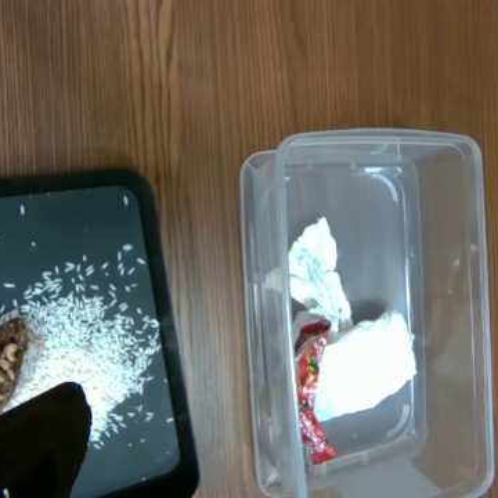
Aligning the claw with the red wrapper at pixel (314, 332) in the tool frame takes 1 cm to the right and 16 cm down.
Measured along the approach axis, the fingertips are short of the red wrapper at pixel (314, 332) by 24 cm.
